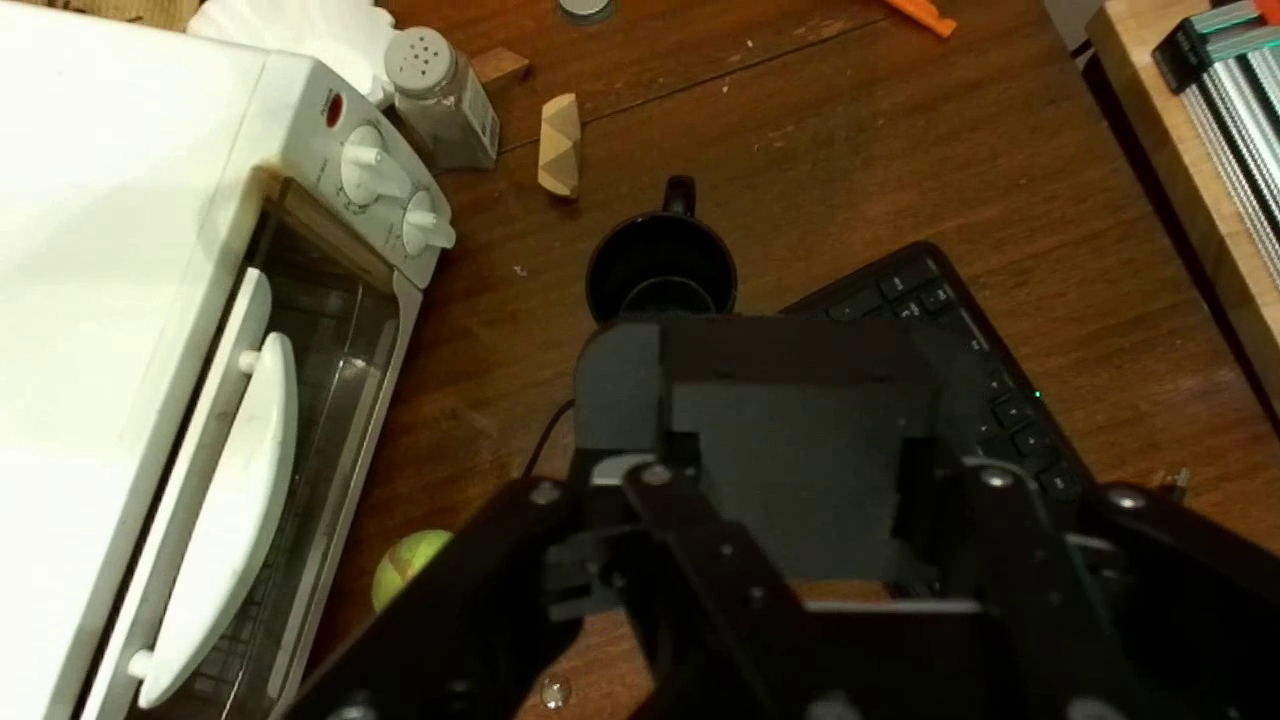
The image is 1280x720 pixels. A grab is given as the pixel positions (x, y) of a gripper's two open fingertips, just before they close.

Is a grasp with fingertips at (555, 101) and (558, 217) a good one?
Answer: Yes

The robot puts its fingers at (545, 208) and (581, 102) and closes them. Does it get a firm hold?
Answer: Yes

